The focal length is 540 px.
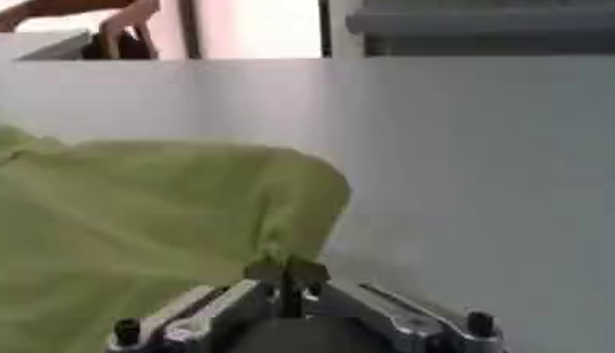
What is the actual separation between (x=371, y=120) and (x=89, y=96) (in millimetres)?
309

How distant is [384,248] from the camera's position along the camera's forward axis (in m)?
0.269

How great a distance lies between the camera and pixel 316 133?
40.6 cm

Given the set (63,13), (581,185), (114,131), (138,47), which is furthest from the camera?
(63,13)

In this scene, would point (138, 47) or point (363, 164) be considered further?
point (138, 47)

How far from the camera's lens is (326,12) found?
1010 millimetres

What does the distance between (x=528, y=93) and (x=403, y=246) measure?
244 millimetres

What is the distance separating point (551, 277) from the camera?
0.796 feet

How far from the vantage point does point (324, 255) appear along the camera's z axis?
27.0 cm

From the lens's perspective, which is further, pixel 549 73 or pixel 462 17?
pixel 462 17

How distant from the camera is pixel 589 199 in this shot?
29.6 cm

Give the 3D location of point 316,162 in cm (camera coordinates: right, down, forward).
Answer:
(0.4, -0.7, 25.5)

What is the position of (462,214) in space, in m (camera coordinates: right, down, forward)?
(0.082, 0.020, 0.292)

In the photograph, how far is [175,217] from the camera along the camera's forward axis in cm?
26.7

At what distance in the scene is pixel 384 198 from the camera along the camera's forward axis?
1.028ft

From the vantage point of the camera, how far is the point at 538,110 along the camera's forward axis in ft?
1.346

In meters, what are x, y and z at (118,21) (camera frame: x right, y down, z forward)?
(-0.532, -0.435, 1.464)

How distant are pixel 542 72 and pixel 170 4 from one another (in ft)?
5.325

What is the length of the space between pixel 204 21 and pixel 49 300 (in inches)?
69.02

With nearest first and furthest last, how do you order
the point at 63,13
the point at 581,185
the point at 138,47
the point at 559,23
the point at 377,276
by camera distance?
the point at 377,276, the point at 581,185, the point at 559,23, the point at 138,47, the point at 63,13

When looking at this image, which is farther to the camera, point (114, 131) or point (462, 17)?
point (462, 17)

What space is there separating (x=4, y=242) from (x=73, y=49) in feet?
2.302

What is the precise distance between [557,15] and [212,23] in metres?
1.189
